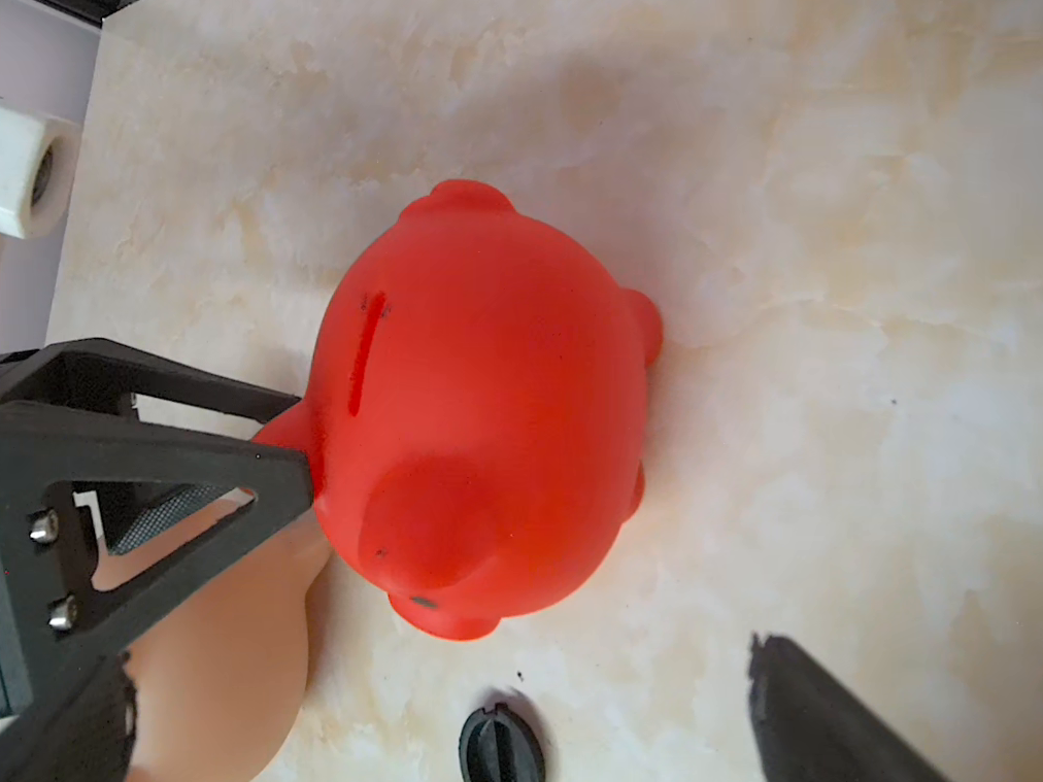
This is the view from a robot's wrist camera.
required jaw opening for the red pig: 3.9 inches
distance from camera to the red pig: 6.7 inches
